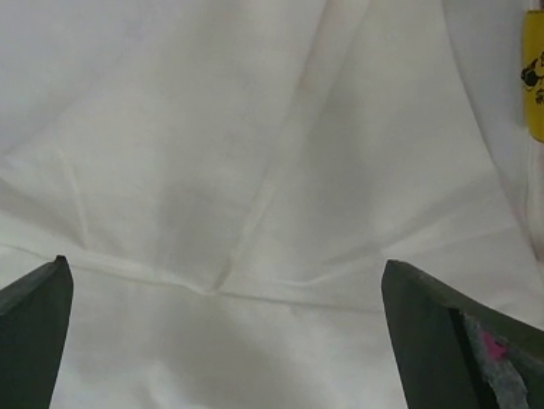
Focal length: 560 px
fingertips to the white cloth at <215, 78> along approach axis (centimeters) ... 9
